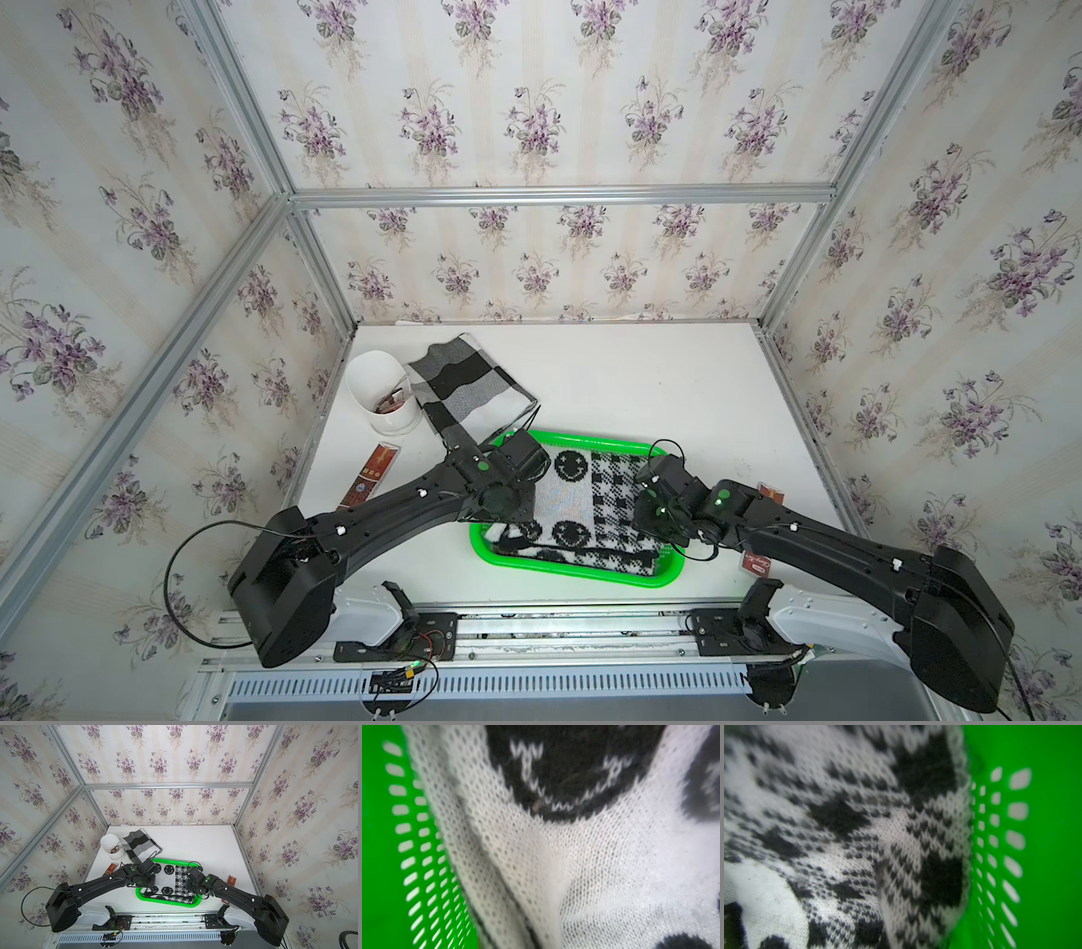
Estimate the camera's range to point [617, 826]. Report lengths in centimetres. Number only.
7
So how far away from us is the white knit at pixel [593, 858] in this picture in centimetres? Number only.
7
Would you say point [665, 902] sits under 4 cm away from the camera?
no
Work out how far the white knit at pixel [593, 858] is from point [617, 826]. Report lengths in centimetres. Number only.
2
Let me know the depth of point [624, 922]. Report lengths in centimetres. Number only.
9
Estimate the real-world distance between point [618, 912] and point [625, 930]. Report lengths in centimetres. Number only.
1
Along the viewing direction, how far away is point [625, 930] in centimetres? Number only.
9
